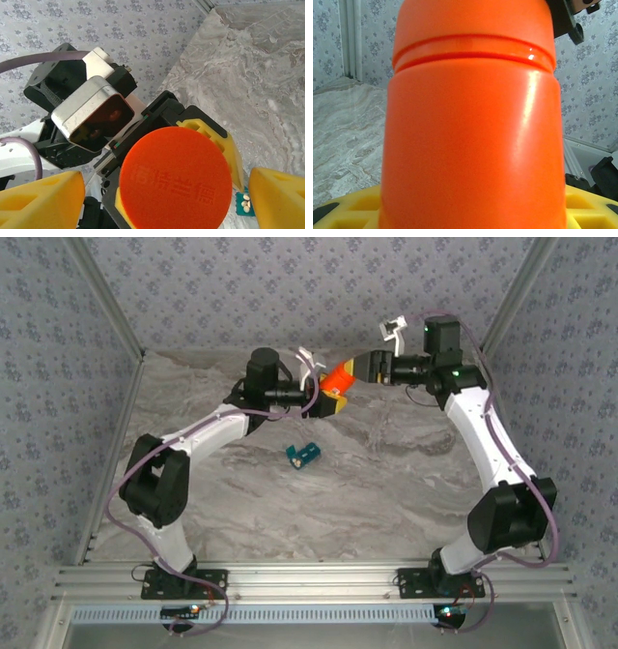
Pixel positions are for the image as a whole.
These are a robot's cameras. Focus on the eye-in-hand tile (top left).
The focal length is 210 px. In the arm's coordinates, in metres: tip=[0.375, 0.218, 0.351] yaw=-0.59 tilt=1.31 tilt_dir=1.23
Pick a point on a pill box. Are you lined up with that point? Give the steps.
Pill box: at (245, 208)
Where the gripper would land if lowered vertically: (166, 179)
Offset right in the image ≈ -0.106 m, after correcting for the viewing angle (in raw pixels, the point is right of the landing spot)
Offset up in the image ≈ 0.075 m, after correcting for the viewing angle (in raw pixels, the point is below the landing spot)
Image right, in the arm's axes = (cos(yaw), sin(yaw)) = (cos(-0.59), sin(-0.59)) = (0.831, -0.556)
Image up, in the arm's axes = (-sin(yaw), cos(yaw)) = (0.556, 0.831)
Move = offset right × image right + offset up × image up = -0.106 × (0.831, -0.556) + 0.075 × (0.556, 0.831) = (-0.046, 0.121) m
Goal = tip + move = (0.375, 0.218) + (-0.046, 0.121) = (0.329, 0.339) m
Distance to move = √((-0.046)² + 0.121²) = 0.129 m
Lined up (within 0.02 m)? 0.129 ≥ 0.02, so no
